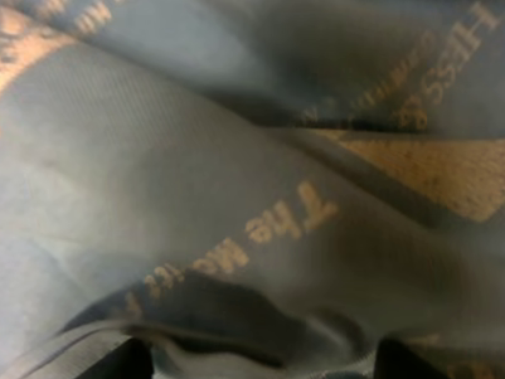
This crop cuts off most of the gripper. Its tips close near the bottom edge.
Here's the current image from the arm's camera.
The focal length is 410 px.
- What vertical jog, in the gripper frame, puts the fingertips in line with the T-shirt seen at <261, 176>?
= up: 4.3 cm
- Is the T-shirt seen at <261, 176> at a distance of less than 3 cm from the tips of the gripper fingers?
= no
